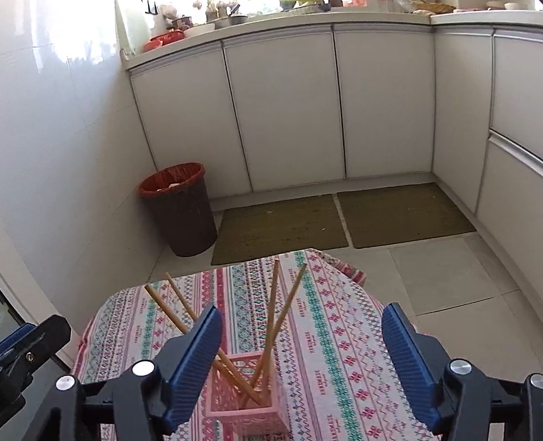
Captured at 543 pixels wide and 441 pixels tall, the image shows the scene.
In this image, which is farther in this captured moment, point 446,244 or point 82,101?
point 446,244

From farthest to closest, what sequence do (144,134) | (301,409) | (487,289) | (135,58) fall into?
(144,134) → (135,58) → (487,289) → (301,409)

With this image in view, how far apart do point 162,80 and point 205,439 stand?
1.126m

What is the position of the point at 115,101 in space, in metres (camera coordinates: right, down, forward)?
(-0.573, -0.432, 0.883)

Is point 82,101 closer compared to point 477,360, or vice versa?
point 477,360

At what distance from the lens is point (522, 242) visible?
1.882ft

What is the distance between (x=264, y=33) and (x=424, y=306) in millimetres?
1030

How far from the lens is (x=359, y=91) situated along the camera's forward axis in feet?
3.243

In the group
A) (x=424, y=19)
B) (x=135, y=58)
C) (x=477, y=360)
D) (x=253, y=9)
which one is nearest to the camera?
(x=477, y=360)

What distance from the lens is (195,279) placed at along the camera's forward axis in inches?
22.04

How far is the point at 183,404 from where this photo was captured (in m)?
0.071

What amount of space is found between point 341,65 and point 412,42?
0.300 meters

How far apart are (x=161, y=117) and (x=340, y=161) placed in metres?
0.757

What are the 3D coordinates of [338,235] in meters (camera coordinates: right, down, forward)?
(0.241, 0.054, 1.033)

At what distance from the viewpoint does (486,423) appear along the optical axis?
1.63 inches

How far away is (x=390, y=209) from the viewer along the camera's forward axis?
1103mm

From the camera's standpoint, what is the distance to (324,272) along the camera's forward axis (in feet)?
1.698

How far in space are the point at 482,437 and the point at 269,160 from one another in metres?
1.168

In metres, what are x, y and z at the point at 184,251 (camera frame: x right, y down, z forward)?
(-0.339, 0.117, 1.089)

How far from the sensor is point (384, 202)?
114.5 centimetres

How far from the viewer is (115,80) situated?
87.5cm

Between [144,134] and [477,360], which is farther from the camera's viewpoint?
[144,134]

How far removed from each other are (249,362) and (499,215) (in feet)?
2.699
